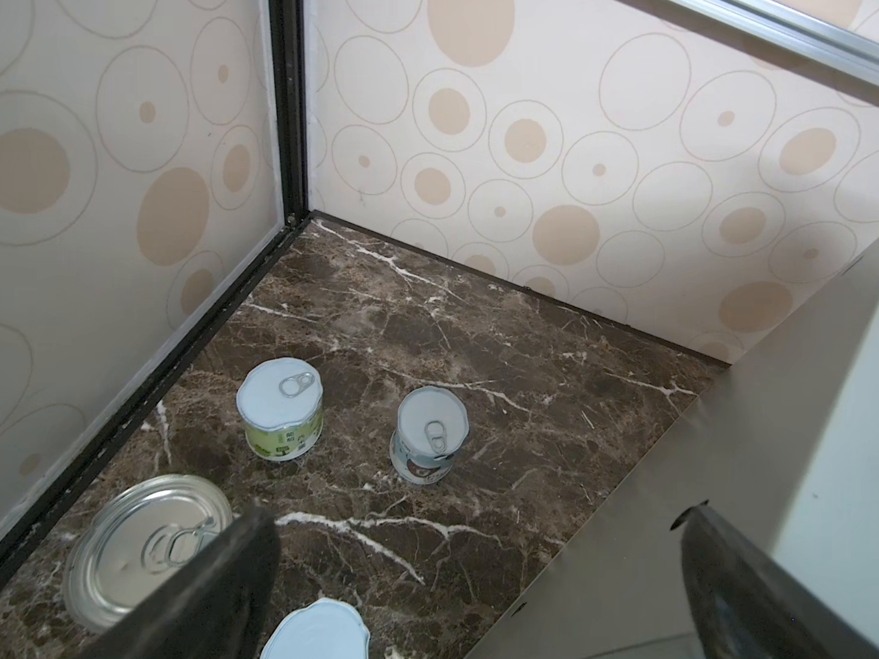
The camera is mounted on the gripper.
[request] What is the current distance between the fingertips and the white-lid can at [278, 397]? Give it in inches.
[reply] 14.0 in
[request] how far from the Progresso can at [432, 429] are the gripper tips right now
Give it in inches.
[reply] 13.0 in
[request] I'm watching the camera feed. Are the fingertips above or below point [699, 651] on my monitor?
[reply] above
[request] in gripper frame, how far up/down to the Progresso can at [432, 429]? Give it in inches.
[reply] down by 8.1 in
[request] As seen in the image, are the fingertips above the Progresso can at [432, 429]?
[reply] no
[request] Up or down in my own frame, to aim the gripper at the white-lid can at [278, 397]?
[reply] down
